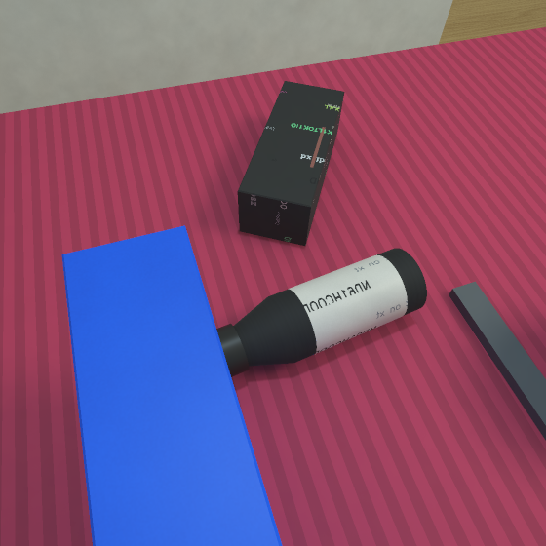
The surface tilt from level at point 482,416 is 0 deg.
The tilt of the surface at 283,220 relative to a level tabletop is 90 deg.
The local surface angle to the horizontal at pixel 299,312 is 10 deg.
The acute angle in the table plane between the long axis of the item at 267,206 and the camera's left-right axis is 75 deg.
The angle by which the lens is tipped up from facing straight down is 34 deg.
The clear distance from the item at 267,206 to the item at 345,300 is 4.4 cm.
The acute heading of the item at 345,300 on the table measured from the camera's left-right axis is 25 deg.
